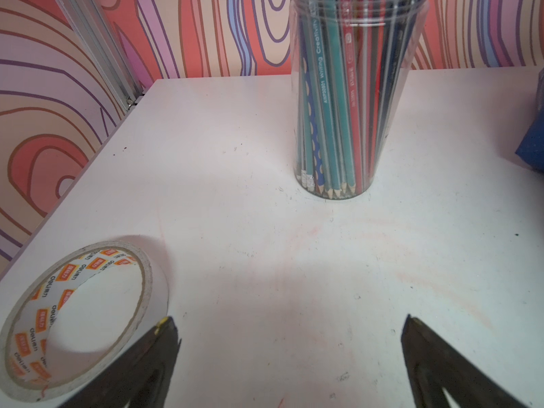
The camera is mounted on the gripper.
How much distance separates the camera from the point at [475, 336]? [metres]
about 0.143 metres
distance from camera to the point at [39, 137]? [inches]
about 11.4 inches
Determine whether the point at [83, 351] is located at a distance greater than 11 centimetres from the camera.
yes
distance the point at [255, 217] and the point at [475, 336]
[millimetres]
about 182 millimetres
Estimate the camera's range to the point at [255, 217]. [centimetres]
about 21.8 centimetres
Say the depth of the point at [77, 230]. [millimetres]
about 229 millimetres
